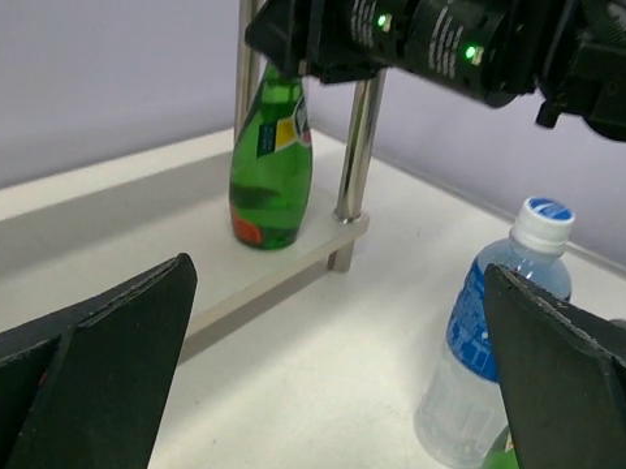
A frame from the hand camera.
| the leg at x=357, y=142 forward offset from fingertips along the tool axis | 0.265 m |
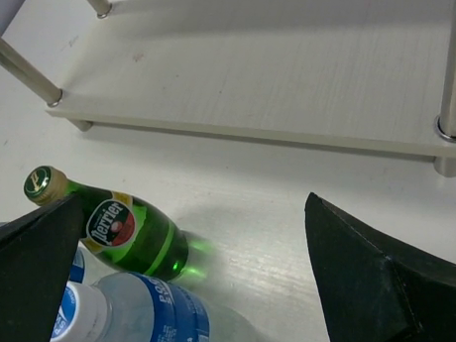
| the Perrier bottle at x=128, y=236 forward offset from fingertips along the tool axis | 0.074 m |
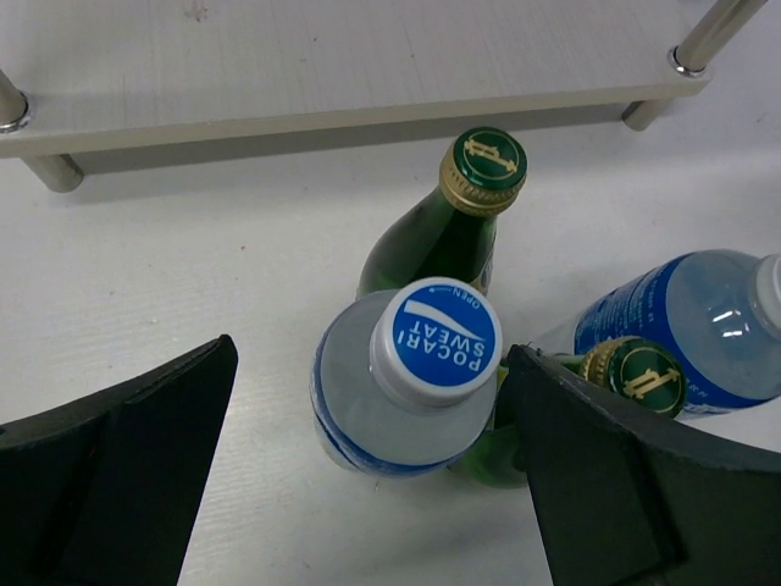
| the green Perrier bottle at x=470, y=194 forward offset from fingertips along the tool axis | 0.045 m |
